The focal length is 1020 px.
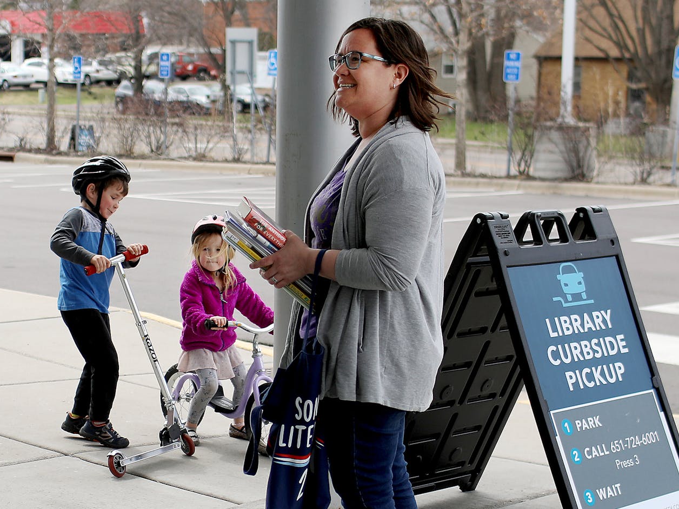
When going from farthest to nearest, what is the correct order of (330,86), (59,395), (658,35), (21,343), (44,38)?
(658,35), (44,38), (21,343), (59,395), (330,86)

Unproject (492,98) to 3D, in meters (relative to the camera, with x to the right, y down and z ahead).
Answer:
(7.10, -7.27, 47.30)

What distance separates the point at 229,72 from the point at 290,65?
23.5 m

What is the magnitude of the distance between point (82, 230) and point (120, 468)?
3.96 ft

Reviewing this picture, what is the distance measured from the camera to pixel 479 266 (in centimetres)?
401

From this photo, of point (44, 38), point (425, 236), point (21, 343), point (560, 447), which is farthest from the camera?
point (44, 38)

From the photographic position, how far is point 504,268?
366 cm

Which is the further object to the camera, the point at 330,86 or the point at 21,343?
the point at 21,343

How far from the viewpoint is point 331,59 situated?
129 inches

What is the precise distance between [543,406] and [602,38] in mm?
46982

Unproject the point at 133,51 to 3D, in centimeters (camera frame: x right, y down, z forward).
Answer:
(-1012, -996, 4988)

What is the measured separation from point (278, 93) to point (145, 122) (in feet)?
77.7

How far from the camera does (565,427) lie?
3.67 m

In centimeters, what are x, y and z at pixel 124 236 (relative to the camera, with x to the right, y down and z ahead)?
(-294, -25, 1386)

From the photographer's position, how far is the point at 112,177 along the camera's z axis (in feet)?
16.9

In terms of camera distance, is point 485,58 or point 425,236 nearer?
point 425,236

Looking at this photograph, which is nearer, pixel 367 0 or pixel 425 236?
pixel 425 236

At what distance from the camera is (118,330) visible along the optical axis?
836 centimetres

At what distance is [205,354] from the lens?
5.30 meters

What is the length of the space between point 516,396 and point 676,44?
39.7 metres

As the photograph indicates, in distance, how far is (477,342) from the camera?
424 cm

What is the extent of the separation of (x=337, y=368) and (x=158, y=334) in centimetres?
544

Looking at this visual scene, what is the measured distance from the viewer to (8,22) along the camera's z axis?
3591 cm
